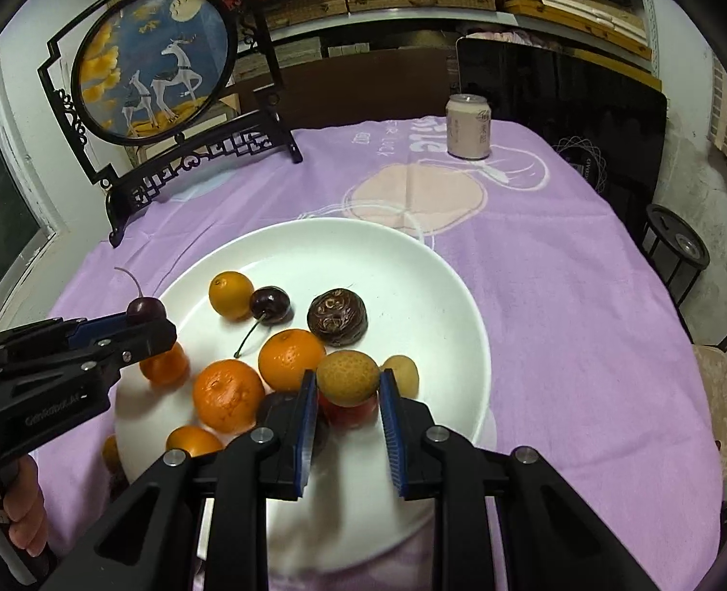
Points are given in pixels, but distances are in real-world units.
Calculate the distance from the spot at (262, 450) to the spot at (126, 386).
approx. 0.179 m
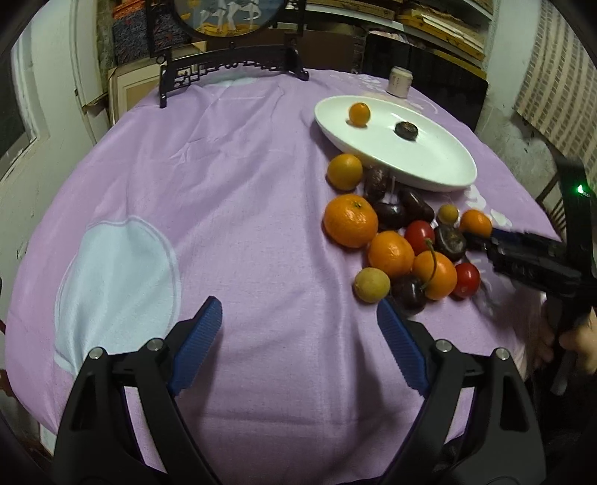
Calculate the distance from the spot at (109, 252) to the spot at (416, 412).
approx. 0.270 m
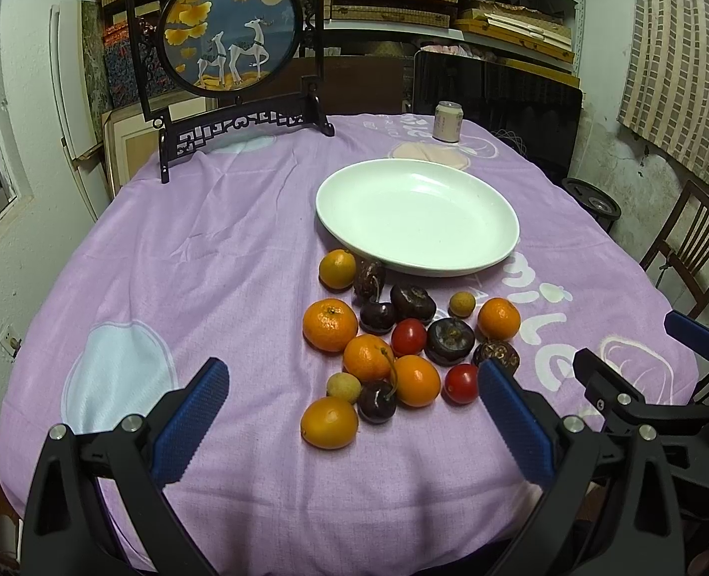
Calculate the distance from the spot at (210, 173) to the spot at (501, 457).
approx. 0.571 m
